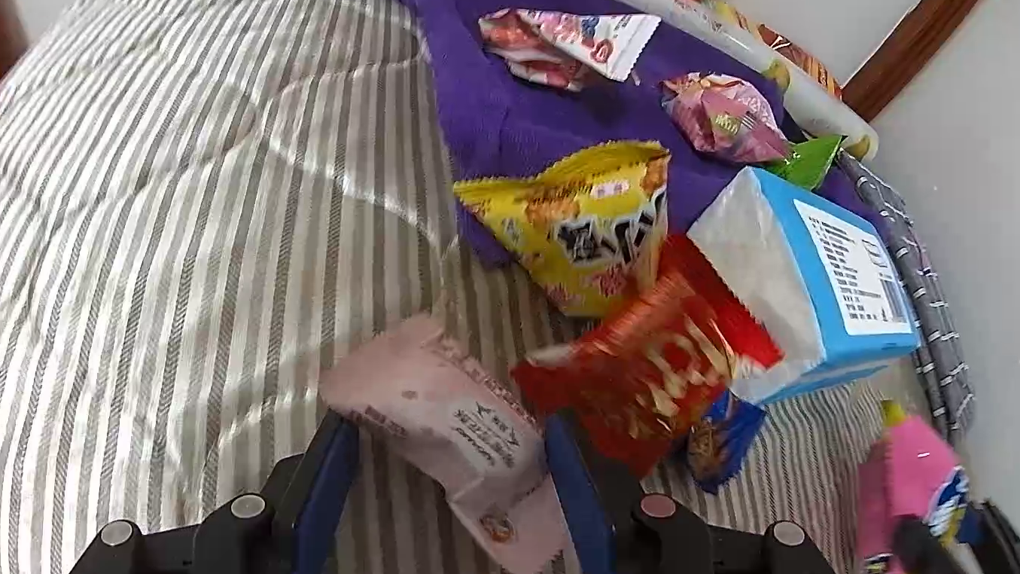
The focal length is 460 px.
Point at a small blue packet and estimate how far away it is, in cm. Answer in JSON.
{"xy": [724, 440], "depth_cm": 14.1}
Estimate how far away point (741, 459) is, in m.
0.137
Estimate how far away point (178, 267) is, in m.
0.131
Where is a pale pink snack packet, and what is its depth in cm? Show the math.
Position in the image: (453, 425)
Endpoints: (429, 477), (508, 392)
Apparent span = sqrt((508 - 429)^2 + (477 - 392)^2) = 116 px
Physical span ≈ 3.1 cm
Depth = focal length * physical span / apparent span = 460 * 3.1 / 116 = 12.3 cm
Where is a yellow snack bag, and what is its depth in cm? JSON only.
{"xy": [581, 229], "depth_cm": 13.5}
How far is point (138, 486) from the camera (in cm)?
9.7
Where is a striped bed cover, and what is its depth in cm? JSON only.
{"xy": [122, 229], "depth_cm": 13.1}
